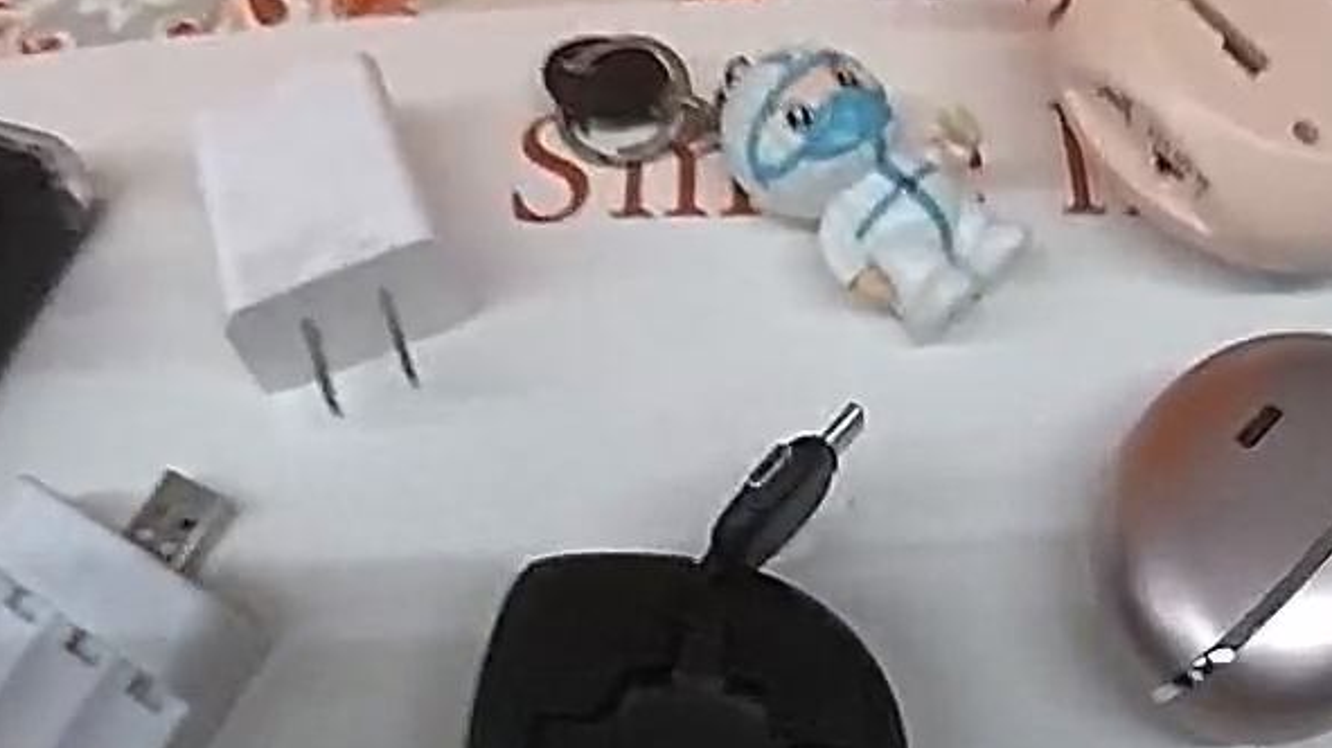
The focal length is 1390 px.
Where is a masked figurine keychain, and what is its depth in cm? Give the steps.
Pixel: (817, 147)
Edges: (753, 59), (990, 284)
Size in the image = √((990 − 753)² + (284 − 59)²) = 327 px
Actual size ≈ 5.0 cm
Depth = focal length × actual size / size in the image = 1390 × 5.0 / 327 = 21.3 cm
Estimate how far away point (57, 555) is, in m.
0.192
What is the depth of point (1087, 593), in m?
0.192
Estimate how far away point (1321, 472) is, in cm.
16.6
